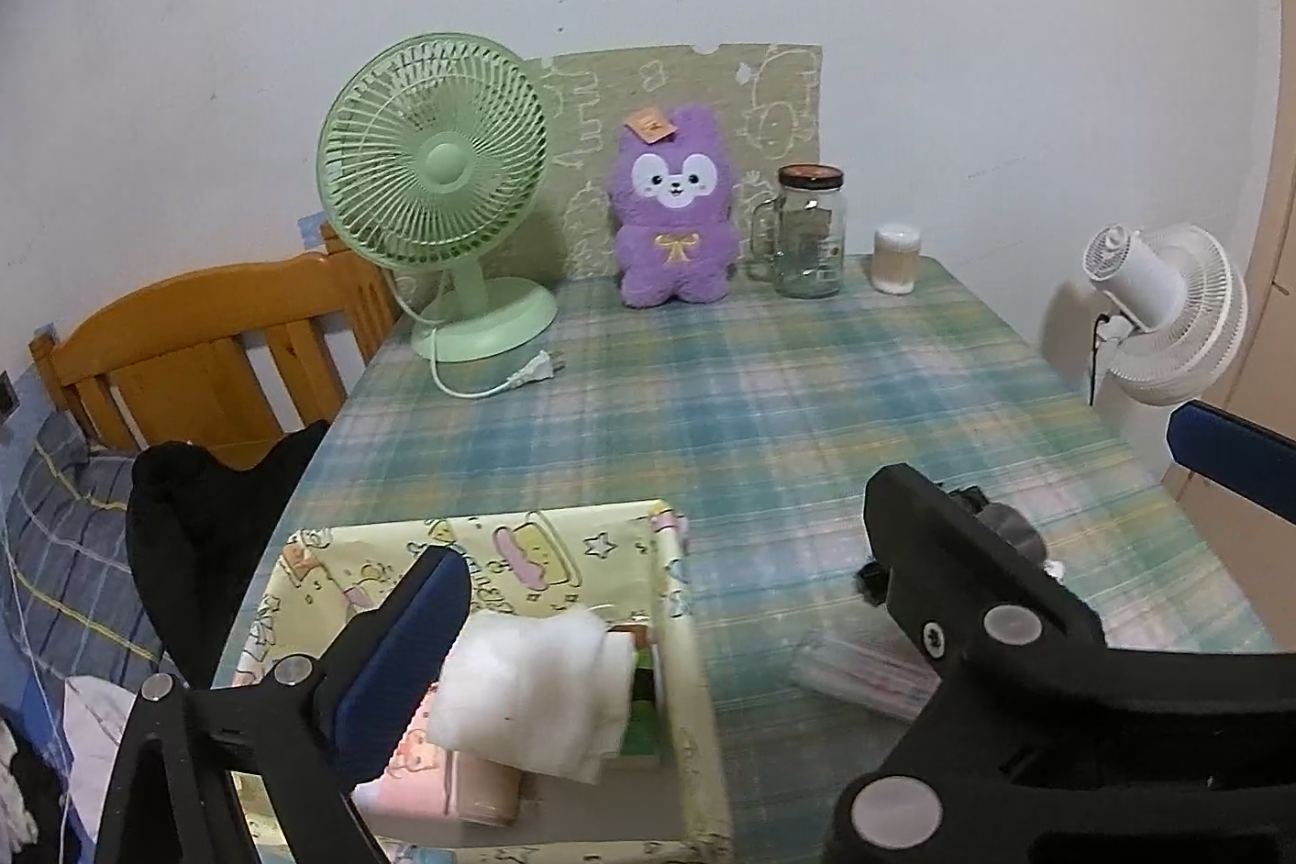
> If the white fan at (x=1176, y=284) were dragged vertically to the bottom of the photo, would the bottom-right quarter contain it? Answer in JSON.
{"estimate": "yes"}
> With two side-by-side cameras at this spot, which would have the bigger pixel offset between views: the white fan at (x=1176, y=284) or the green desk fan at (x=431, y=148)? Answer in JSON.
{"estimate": "the green desk fan"}
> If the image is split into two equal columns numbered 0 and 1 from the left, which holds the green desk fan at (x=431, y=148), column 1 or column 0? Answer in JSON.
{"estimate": "column 0"}
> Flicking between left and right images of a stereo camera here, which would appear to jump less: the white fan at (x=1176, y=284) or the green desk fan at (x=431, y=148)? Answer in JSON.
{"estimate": "the white fan"}
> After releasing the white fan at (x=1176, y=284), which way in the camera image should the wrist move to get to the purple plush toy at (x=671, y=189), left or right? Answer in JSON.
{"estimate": "left"}
